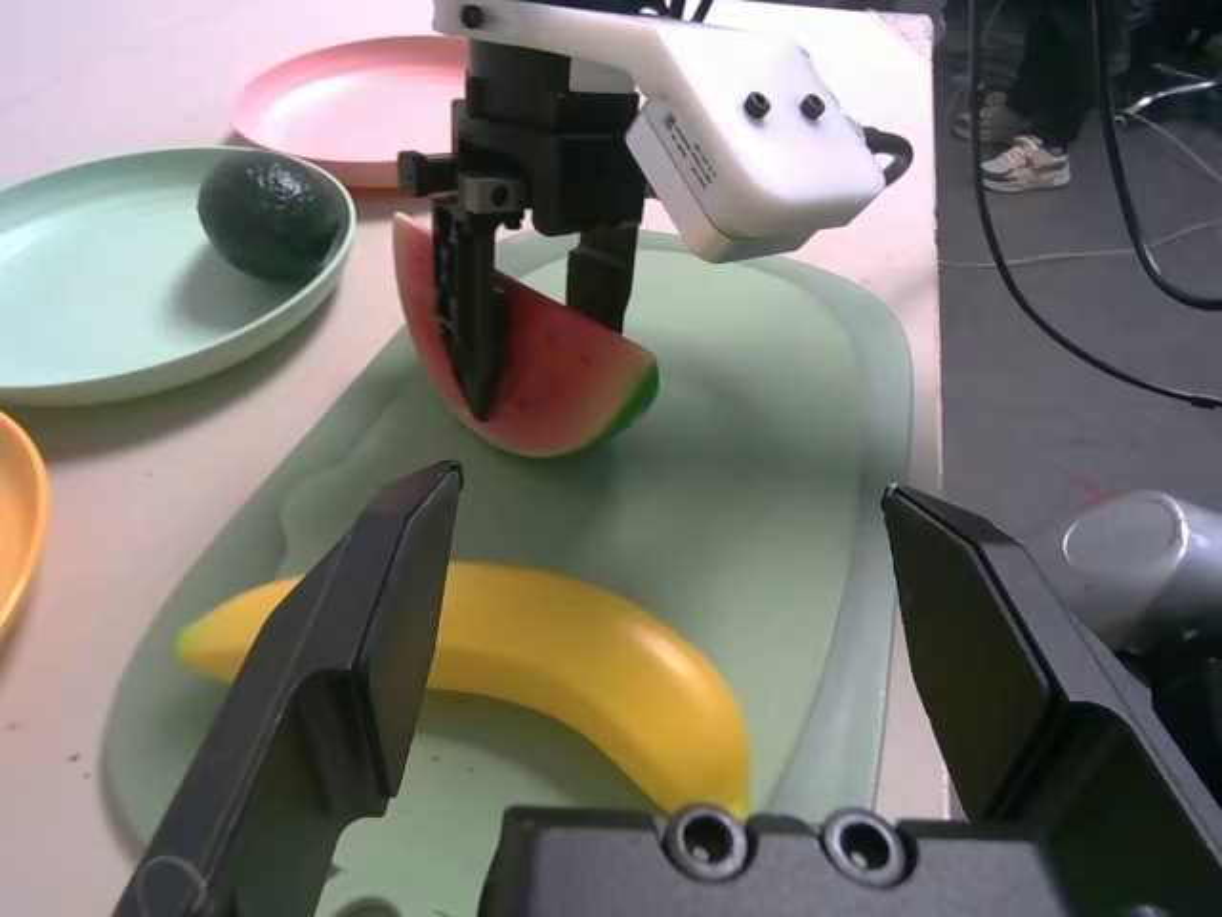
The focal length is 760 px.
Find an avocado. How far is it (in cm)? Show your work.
Pixel: (270, 213)
Endpoints: (247, 274), (293, 159)
Size in the image = √((293 - 247)² + (274 - 159)²) = 124 px
Actual size ≈ 5.5 cm
Depth = focal length × actual size / size in the image = 760 × 5.5 / 124 = 33.7 cm
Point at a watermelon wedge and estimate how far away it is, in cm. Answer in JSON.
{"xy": [526, 352], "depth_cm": 25.6}
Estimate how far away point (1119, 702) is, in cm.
7.7
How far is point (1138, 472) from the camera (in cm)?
131.4
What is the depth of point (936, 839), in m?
0.060
